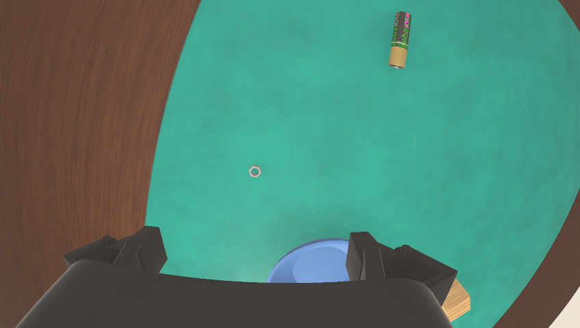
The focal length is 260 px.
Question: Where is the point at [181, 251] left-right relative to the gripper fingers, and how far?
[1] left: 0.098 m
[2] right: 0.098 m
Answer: [1] left: 0.098 m

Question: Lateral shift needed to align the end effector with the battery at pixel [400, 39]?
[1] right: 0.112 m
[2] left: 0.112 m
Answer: [1] right: 0.112 m

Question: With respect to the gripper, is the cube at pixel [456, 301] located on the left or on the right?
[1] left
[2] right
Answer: [2] right

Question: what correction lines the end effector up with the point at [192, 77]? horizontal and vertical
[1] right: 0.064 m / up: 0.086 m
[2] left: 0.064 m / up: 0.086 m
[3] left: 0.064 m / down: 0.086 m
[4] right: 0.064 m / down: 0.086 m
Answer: [2] left: 0.064 m / up: 0.086 m

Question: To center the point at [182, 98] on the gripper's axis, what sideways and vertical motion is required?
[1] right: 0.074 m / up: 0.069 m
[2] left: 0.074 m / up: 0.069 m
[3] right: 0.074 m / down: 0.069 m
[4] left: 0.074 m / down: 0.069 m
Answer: [2] left: 0.074 m / up: 0.069 m

